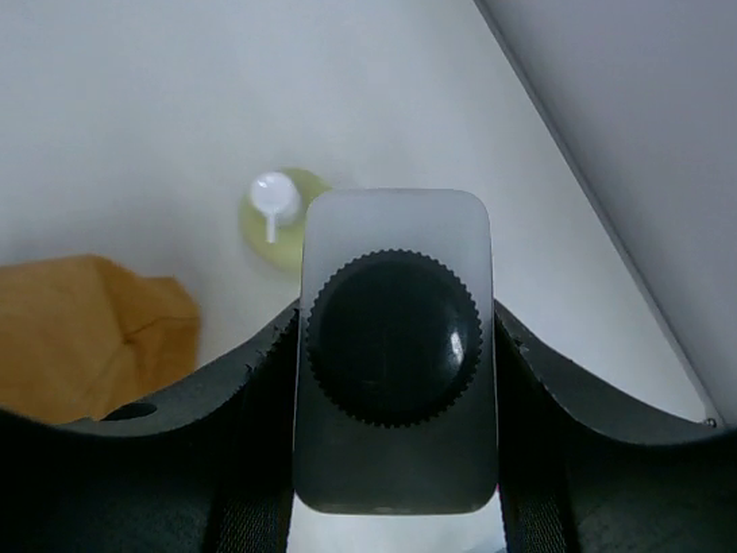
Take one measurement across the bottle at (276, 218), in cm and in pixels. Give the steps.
Physical size ≈ 6.9 cm
Edge pixels: (263, 257), (294, 169)
Apparent size = √((294 - 263)² + (257 - 169)²) = 93 px
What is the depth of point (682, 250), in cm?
47.3
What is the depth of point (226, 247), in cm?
50.5
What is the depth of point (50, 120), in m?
0.526
